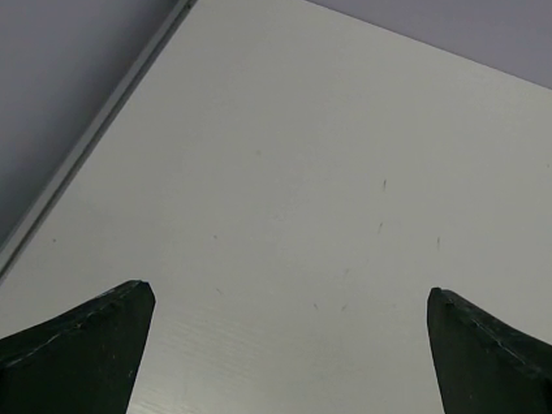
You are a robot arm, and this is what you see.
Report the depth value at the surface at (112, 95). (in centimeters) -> 60.1
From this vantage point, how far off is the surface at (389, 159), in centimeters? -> 58.1
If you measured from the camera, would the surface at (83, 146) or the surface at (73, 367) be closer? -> surface at (73, 367)
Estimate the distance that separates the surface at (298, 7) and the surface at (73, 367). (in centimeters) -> 68.3
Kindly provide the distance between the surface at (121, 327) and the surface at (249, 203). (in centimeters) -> 39.4
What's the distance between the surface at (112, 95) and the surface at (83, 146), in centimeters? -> 8.3
